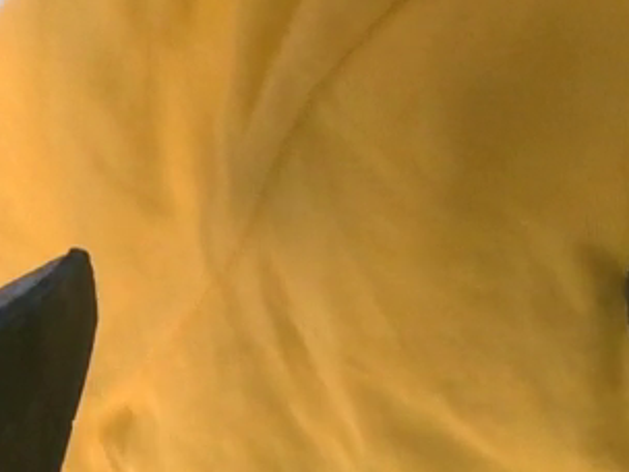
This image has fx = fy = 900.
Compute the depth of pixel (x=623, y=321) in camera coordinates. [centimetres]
~14.9 centimeters

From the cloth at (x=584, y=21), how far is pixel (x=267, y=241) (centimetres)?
~7.2 centimeters

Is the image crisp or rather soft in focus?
Rather soft and blurry

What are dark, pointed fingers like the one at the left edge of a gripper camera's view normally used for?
Gripping and picking things up

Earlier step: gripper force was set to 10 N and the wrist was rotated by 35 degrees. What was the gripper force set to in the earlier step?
10 N

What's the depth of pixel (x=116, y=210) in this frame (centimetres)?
~19.0 centimeters

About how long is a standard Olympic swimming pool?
An Olympic swimming pool is 50 metres long.

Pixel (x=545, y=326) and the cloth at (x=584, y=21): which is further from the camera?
pixel (x=545, y=326)

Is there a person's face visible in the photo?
No

